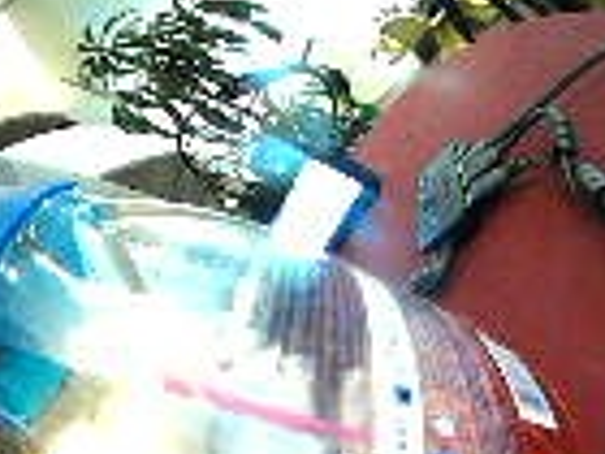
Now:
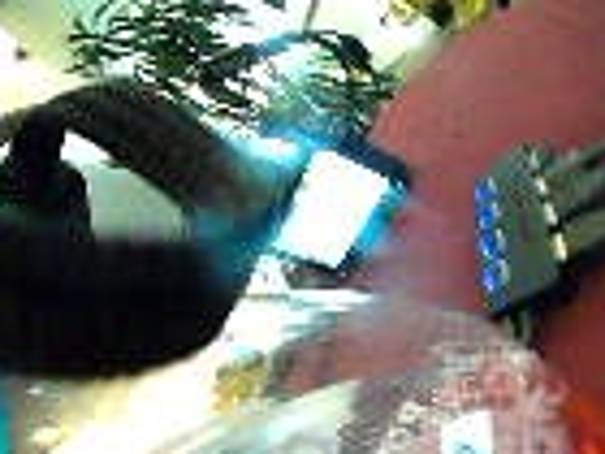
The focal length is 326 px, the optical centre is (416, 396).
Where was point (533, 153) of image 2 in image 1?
[459, 147]
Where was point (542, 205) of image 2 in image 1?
[456, 175]
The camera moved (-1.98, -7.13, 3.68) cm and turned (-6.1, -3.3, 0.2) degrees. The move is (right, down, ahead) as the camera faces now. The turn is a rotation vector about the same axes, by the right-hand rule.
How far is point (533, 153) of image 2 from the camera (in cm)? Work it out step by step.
Same point in image 1: (459, 147)
Lens distortion: too large to triangulate
Depth ≈ 12.8 cm
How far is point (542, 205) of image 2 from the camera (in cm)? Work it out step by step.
Same point in image 1: (456, 175)
Lens distortion: too large to triangulate
Depth ≈ 12.0 cm
